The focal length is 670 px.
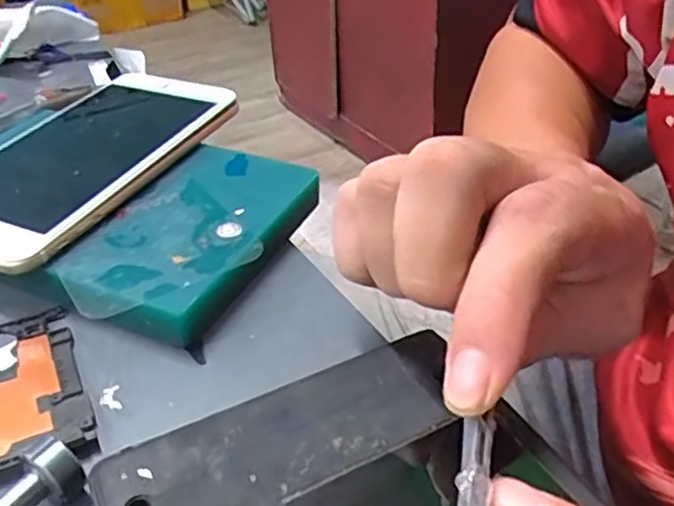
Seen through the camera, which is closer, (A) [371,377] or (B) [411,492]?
(B) [411,492]

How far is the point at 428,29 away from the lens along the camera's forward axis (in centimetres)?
181.0

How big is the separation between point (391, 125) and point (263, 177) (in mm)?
1709

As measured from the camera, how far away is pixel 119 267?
23.7 centimetres

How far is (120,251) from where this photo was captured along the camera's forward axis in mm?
245

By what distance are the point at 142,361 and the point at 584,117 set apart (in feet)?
0.908

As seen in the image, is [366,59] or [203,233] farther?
[366,59]

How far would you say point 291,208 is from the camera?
0.900 feet

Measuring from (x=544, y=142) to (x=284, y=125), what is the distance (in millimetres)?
1676

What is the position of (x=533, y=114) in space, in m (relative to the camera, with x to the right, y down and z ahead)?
(0.102, -0.072, 0.353)

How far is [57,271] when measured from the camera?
23.6 cm

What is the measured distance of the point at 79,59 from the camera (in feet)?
1.510

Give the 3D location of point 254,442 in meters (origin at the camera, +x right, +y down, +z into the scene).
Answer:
(-0.022, 0.050, 0.178)

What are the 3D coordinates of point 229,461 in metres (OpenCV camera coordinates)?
(-0.028, 0.054, 0.173)

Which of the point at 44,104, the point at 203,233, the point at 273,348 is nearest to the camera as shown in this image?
the point at 273,348

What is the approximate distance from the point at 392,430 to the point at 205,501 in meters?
0.052

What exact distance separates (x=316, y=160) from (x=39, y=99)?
1.442m

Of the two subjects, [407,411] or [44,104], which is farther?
[44,104]

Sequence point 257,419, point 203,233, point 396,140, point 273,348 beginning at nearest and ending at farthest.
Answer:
point 257,419
point 273,348
point 203,233
point 396,140

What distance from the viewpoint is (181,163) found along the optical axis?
29.9cm

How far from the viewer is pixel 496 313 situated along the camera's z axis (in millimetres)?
164

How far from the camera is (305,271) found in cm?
26.6
